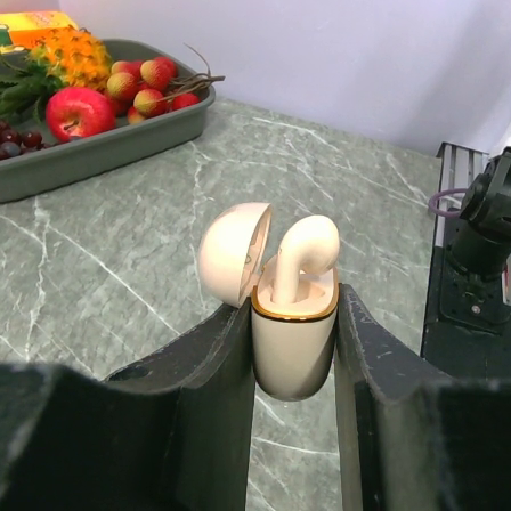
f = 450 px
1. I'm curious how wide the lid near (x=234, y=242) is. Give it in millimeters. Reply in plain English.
From the image, the width of the lid near (x=234, y=242) is estimated at 16mm.
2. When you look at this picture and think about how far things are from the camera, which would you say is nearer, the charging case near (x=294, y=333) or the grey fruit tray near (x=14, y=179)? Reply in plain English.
From the camera's viewpoint, the closer of the charging case near (x=294, y=333) and the grey fruit tray near (x=14, y=179) is the charging case.
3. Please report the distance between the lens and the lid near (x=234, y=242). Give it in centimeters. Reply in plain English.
In camera coordinates, the lid near (x=234, y=242) has a depth of 10.8cm.
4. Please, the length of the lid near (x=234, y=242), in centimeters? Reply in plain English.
The physical length of the lid near (x=234, y=242) comes to roughly 2.6cm.
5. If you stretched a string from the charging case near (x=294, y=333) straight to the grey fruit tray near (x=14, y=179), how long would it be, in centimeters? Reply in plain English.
The Euclidean distance from the charging case near (x=294, y=333) to the grey fruit tray near (x=14, y=179) measures 48.4cm.
